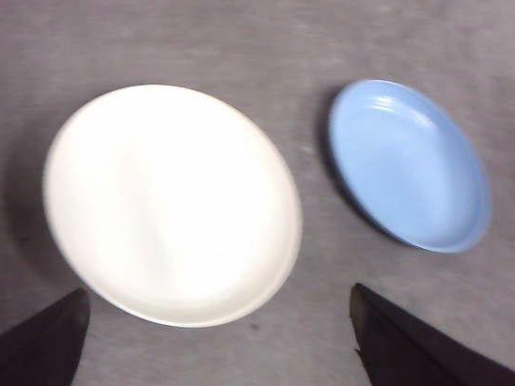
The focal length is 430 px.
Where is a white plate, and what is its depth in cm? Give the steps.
Location: (172, 205)
Endpoints: (54, 138), (289, 272)
Span in the image = sqrt((289 - 54)**2 + (272 - 138)**2) = 271 px
Actual span ~ 20.7 cm
Distance = focal length * actual span / span in the image = 430 * 20.7 / 271 = 32.8 cm
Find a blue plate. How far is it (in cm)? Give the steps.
Location: (409, 164)
Endpoints: (336, 95), (478, 238)
Span in the image = sqrt((478 - 336)**2 + (238 - 95)**2) = 202 px
Actual span ~ 20.7 cm
Distance = focal length * actual span / span in the image = 430 * 20.7 / 202 = 44.1 cm
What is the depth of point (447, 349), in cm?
8.4
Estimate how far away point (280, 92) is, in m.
0.456
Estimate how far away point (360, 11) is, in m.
0.574
